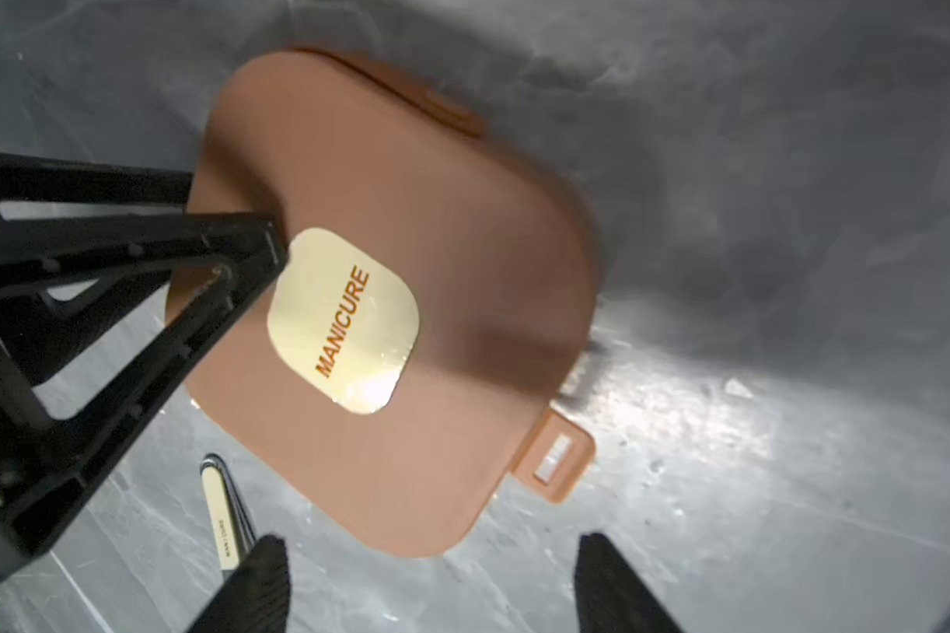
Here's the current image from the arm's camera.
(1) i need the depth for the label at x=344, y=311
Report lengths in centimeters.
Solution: The camera is 13.1 centimeters from the label at x=344, y=311.
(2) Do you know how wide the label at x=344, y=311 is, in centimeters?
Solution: Probably around 3.9 centimeters.
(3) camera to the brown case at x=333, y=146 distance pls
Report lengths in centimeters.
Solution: I'd estimate 12.3 centimeters.
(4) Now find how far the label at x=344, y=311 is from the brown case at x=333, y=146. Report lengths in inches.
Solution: Looks like 1.5 inches.
